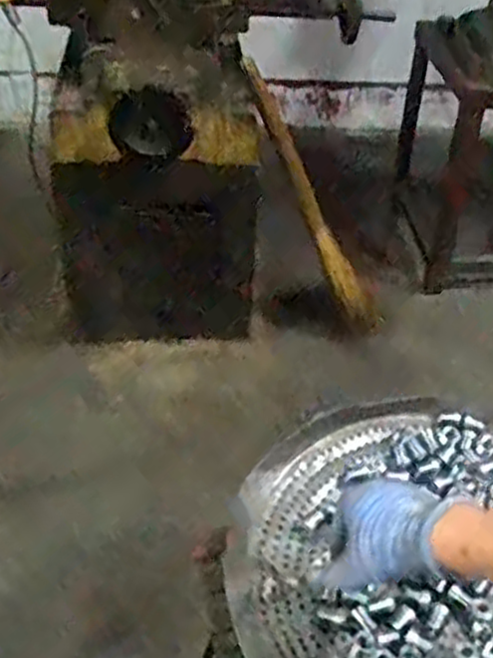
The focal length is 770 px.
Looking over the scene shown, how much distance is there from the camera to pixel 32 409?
5.912 feet

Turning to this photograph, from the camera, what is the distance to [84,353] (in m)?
1.858

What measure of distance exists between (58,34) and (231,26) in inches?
14.52

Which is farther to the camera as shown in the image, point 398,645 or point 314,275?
point 314,275

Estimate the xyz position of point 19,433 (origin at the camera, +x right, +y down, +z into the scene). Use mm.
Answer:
(-495, 226, 1766)

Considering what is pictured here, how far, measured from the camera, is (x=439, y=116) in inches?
102.73

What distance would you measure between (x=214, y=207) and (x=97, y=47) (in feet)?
1.504

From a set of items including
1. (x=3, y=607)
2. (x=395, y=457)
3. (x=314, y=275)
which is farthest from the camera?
(x=314, y=275)

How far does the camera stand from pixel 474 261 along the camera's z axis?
2255mm

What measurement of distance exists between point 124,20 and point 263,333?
2.772 ft

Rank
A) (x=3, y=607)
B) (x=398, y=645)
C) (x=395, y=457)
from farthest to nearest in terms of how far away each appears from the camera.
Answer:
(x=3, y=607), (x=395, y=457), (x=398, y=645)

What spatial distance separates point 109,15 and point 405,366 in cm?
114.9

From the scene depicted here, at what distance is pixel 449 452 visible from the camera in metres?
0.804

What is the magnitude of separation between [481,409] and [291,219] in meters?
0.749

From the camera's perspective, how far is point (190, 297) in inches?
79.07

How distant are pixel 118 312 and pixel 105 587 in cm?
70.9

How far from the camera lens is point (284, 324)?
6.577 ft

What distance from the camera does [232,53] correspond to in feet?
5.261

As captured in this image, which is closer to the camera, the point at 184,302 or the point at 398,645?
the point at 398,645

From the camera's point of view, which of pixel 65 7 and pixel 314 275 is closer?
pixel 65 7

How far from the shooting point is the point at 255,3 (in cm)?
155.5

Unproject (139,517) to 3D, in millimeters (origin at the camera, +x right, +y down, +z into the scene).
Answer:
(-226, 406, 1719)

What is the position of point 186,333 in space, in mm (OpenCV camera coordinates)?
(-154, 10, 2052)
